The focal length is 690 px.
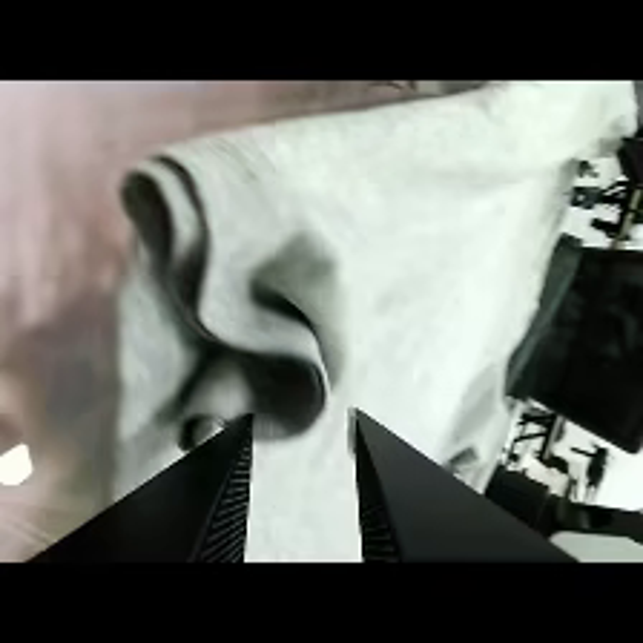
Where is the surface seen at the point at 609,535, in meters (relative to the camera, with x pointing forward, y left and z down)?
(0.769, -0.346, 0.227)

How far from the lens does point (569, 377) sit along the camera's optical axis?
68.72 inches

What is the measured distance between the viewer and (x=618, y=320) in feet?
5.53

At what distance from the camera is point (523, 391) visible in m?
1.07

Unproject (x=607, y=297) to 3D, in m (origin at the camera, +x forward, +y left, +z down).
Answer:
(1.702, -0.759, -0.087)

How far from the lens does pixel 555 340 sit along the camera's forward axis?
1769mm

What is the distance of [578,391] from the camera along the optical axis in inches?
68.18

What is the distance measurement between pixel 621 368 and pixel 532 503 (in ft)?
3.36

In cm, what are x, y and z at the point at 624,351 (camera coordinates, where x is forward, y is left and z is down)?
(167.4, -78.9, 4.7)

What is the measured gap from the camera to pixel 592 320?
1.72 metres

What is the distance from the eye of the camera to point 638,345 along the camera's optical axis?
1658 millimetres

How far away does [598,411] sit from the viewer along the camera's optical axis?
170.2cm

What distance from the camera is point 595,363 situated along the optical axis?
1711mm

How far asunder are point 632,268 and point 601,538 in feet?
3.61
